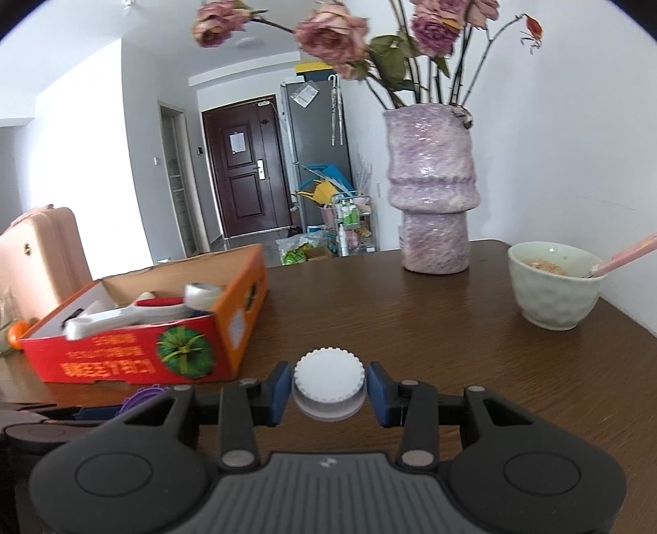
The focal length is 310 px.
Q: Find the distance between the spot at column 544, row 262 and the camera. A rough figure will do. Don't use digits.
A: twenty-nine centimetres
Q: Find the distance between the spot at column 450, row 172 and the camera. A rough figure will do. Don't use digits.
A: thirty-five centimetres
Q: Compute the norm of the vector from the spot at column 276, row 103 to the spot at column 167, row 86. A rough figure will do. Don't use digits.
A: one hundred seventy centimetres
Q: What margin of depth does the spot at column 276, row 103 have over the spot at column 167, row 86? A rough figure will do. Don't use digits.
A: one hundred fourteen centimetres
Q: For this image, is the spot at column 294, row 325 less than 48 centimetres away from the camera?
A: yes
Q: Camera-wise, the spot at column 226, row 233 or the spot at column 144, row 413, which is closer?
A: the spot at column 144, row 413
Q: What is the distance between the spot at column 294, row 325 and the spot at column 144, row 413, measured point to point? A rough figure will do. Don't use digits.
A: twenty-eight centimetres
